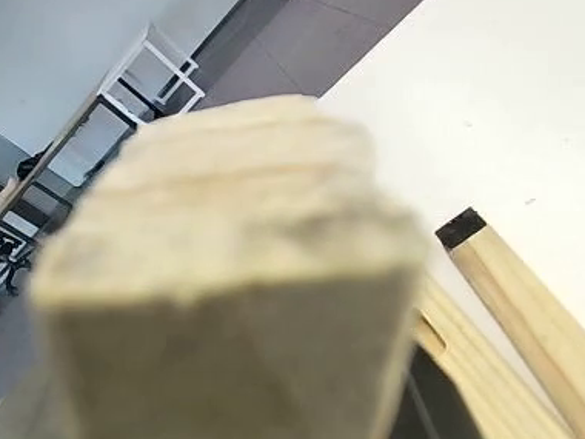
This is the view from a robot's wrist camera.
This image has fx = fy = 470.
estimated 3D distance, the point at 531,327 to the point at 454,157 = 0.12 metres
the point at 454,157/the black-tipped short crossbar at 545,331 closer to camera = The black-tipped short crossbar at 545,331
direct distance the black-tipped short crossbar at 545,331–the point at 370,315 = 0.17 metres
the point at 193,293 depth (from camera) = 0.04 metres
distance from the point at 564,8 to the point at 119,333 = 0.32 metres
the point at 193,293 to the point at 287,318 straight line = 0.01 metres
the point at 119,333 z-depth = 0.04 metres
